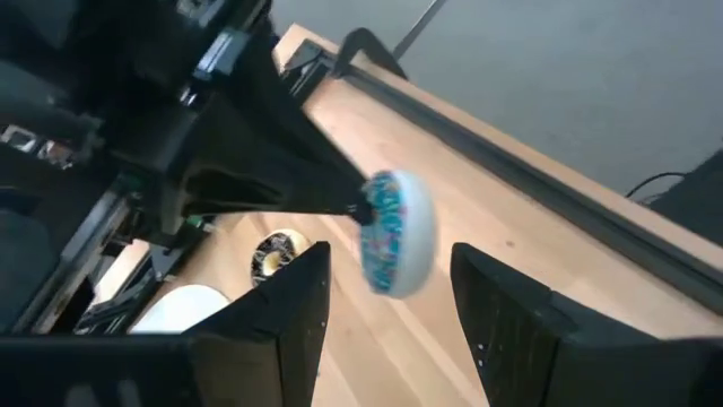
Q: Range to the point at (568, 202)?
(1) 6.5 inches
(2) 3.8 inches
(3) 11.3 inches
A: 3
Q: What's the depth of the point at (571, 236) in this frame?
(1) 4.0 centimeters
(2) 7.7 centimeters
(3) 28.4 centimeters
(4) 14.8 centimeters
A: 3
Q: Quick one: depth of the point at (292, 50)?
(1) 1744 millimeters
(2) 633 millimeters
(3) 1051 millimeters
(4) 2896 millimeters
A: 2
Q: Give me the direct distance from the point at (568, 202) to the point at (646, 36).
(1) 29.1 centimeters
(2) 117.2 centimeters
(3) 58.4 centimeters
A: 2
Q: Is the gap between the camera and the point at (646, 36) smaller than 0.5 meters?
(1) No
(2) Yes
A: 1
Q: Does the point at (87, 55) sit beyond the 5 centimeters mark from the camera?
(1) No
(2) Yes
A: 2
